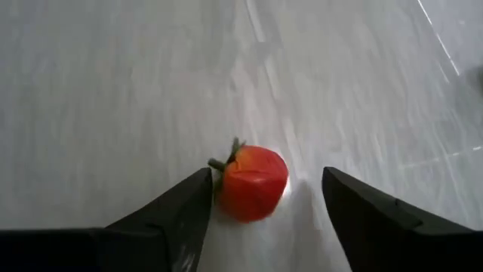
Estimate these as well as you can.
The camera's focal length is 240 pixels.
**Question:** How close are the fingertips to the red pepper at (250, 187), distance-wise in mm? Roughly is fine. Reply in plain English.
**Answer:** About 13 mm.

